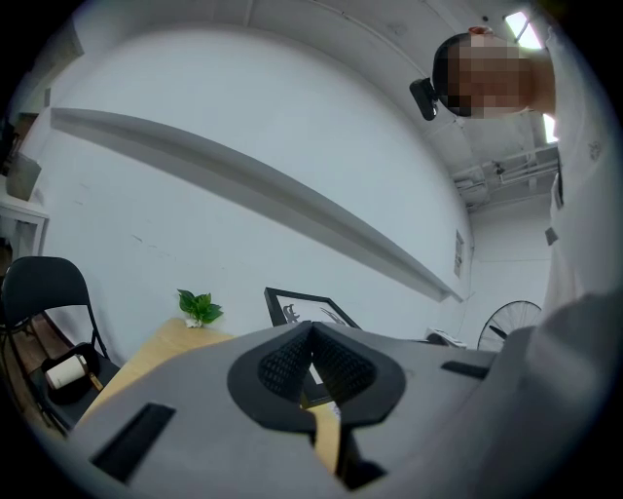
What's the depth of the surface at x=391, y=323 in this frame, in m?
1.038 metres.
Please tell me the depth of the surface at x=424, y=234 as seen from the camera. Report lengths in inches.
39.9 inches.
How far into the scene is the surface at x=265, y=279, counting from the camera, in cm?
69.3 centimetres.
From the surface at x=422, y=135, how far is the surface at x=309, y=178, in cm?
194.4 centimetres.
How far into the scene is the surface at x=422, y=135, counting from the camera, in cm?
132.0 centimetres.
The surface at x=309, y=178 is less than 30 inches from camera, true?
Yep.
